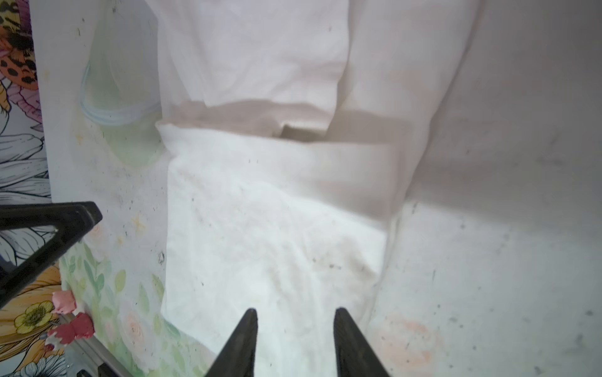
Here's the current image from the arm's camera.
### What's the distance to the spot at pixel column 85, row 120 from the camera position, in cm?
~32.5 cm.

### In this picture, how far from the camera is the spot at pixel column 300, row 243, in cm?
~16.1 cm.

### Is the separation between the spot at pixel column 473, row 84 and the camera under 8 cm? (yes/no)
No.

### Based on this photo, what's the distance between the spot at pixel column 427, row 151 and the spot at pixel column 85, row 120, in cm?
~45.8 cm.

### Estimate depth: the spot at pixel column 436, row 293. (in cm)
~13.9 cm.

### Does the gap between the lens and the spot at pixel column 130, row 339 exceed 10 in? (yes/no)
Yes.

